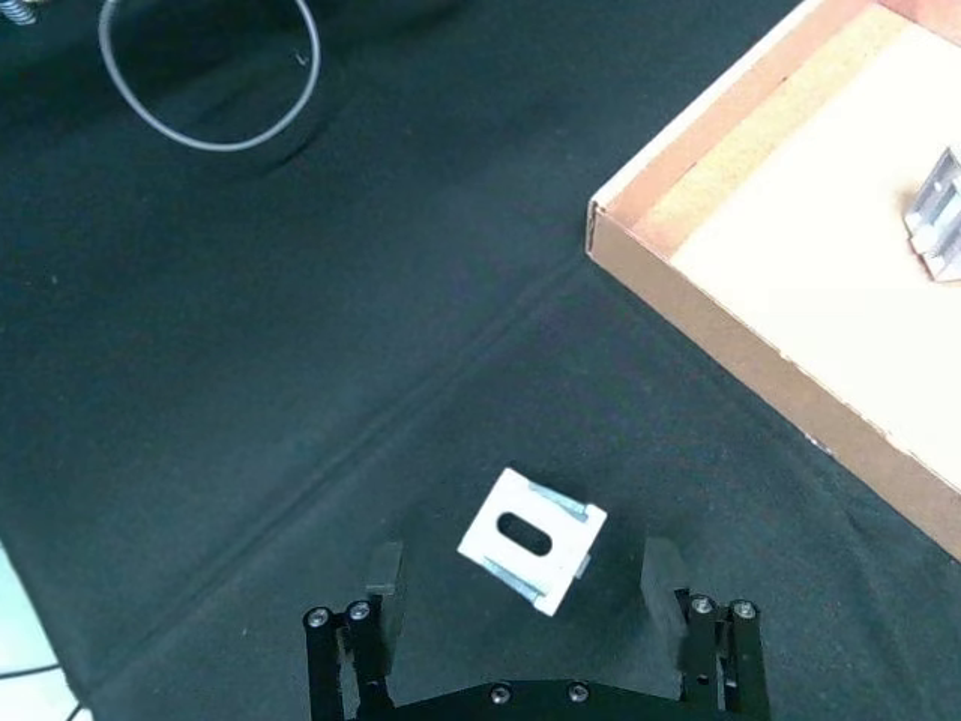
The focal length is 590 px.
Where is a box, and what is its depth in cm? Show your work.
Pixel: (753, 224)
Endpoints: (619, 279), (930, 279)
Span in the image = 930 - 619 = 311 px
Actual span ~ 12.5 cm
Depth = focal length * actual span / span in the image = 590 * 12.5 / 311 = 23.7 cm
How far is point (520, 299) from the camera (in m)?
0.250
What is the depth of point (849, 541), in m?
0.209
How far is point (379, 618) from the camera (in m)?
0.136
